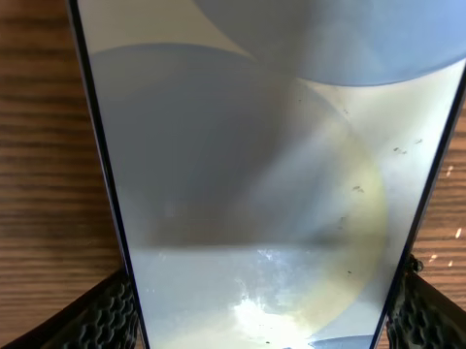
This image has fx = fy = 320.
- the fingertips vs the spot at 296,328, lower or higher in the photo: higher
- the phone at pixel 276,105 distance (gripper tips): 5.7 centimeters
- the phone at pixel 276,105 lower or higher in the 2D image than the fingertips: higher
